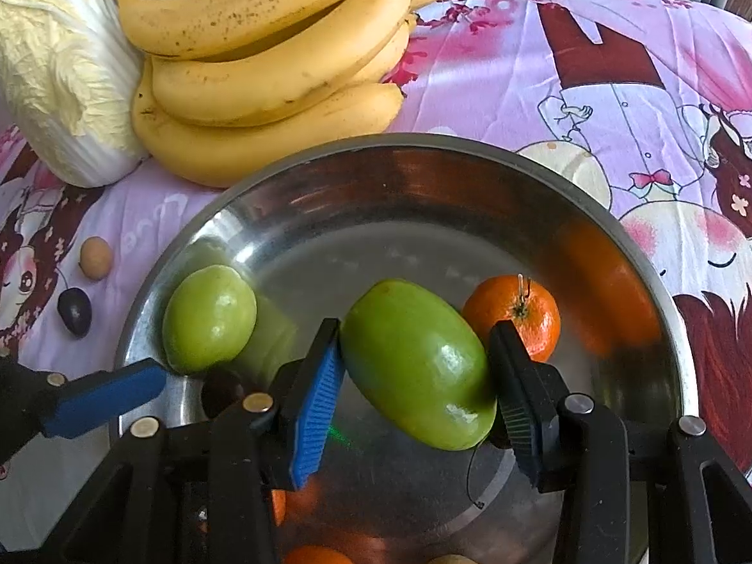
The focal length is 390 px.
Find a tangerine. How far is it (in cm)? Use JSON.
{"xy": [525, 309], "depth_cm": 13.3}
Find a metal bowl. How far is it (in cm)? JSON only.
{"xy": [406, 159], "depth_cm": 17.5}
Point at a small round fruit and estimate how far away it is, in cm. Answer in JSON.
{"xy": [96, 259], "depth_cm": 18.6}
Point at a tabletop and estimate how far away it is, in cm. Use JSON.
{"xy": [566, 82], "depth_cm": 23.1}
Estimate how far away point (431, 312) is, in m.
0.105
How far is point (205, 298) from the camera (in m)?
0.144
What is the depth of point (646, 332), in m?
0.125
